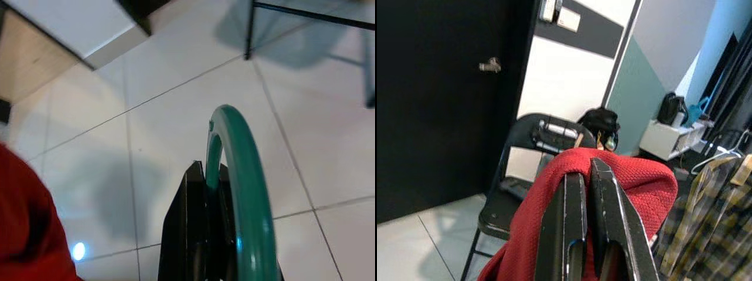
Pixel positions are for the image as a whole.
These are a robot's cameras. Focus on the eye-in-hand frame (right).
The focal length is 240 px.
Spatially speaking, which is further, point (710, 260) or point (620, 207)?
point (710, 260)

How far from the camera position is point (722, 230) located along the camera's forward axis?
1126 mm

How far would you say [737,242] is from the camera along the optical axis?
108.4cm

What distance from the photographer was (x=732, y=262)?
1.102 metres

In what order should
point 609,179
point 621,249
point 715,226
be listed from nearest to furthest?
point 621,249
point 609,179
point 715,226

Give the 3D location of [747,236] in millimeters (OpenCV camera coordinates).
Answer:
(824, 439, 1057)

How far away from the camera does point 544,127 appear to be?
3.288 ft

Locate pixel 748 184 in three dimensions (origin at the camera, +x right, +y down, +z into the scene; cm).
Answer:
(80.3, 19.8, 102.0)

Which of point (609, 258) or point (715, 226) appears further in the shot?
point (715, 226)

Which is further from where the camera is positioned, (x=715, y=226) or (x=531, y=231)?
(x=715, y=226)

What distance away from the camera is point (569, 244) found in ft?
0.210

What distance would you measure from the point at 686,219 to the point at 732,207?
25.9 cm

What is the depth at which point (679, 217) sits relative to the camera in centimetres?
102.8

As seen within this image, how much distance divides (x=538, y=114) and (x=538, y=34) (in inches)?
15.74

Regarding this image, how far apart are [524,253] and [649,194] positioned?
0.193ft

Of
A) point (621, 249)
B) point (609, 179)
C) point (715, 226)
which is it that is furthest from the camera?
point (715, 226)

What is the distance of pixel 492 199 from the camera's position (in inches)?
36.88

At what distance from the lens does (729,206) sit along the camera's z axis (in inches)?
42.31

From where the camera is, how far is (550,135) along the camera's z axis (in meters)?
0.996

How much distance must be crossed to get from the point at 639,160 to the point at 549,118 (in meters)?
0.936

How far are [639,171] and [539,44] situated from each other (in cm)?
116.8

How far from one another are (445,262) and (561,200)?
1166 millimetres

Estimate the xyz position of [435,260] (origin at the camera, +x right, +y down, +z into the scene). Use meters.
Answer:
(-0.552, 0.516, 0.993)
